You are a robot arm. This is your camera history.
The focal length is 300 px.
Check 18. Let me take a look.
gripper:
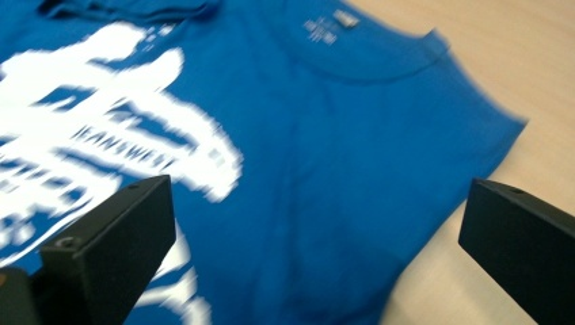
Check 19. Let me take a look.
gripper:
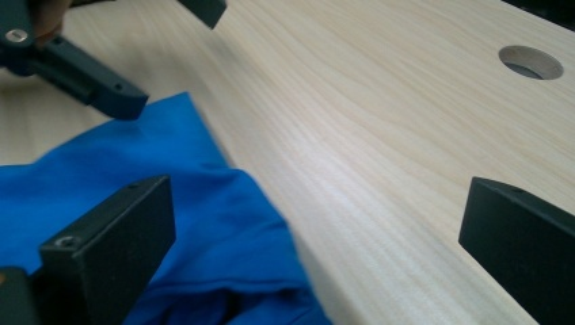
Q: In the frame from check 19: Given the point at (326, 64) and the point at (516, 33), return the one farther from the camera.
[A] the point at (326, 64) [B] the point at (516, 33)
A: B
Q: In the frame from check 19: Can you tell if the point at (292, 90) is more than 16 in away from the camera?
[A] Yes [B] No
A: B
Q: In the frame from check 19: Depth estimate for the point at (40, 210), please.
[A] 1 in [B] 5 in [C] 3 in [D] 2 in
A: B
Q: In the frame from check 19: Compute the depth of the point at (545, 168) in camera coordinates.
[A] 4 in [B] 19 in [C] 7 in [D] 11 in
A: C
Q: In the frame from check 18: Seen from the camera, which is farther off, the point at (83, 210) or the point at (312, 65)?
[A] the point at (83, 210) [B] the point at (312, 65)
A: B
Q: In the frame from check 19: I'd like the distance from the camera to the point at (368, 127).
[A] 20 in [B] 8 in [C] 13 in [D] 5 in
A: B
